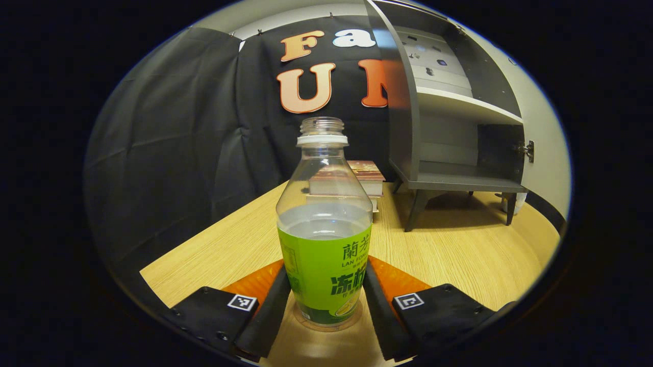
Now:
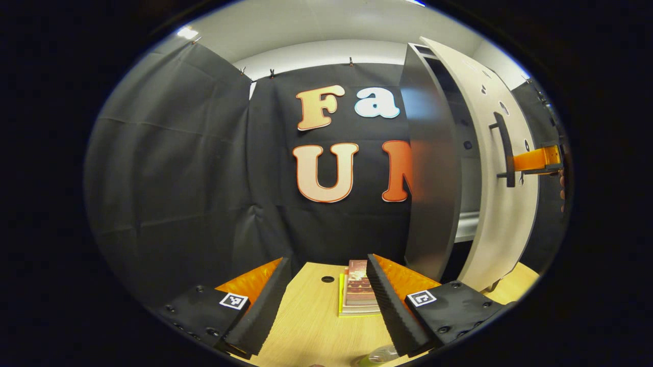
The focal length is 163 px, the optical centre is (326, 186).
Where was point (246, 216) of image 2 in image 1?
[232, 137]
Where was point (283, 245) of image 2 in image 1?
[269, 164]
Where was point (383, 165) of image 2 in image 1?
[360, 77]
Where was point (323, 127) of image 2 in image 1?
[303, 56]
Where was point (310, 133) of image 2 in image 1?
[292, 62]
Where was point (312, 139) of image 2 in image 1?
[294, 66]
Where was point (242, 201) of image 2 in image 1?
[229, 123]
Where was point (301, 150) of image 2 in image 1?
[284, 74]
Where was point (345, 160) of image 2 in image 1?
[323, 76]
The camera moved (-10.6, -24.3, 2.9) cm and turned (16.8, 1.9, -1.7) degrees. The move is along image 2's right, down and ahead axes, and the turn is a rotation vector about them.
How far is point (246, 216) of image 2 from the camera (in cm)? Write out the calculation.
Match in image 1: (232, 137)
Lens distortion: too large to triangulate
Depth by eye ≈ 68.8 cm
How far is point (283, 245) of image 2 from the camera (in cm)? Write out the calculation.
Match in image 1: (269, 164)
Lens distortion: too large to triangulate
Depth by eye ≈ 79.7 cm
